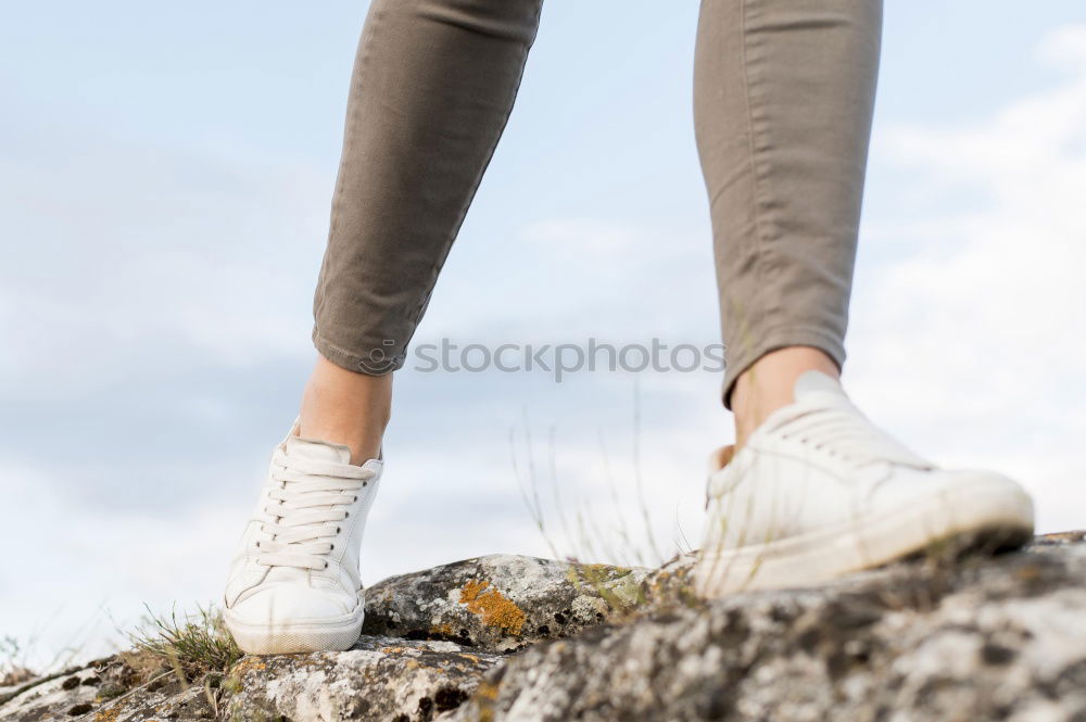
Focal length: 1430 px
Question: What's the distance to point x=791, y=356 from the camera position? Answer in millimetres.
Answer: In this image, the depth of point x=791, y=356 is roughly 1122 mm.

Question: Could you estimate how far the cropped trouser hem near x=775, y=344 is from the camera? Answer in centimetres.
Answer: From where the picture was taken, the cropped trouser hem near x=775, y=344 is about 112.0 cm away.

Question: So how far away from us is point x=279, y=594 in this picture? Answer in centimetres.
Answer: Along the camera's viewing axis, point x=279, y=594 is 148.6 cm out.

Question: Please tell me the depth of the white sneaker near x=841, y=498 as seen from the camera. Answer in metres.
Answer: The distance between the lens and the white sneaker near x=841, y=498 is 1.036 m.

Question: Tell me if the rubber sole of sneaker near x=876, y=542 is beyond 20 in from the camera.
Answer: Yes.

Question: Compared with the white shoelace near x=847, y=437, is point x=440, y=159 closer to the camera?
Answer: No.

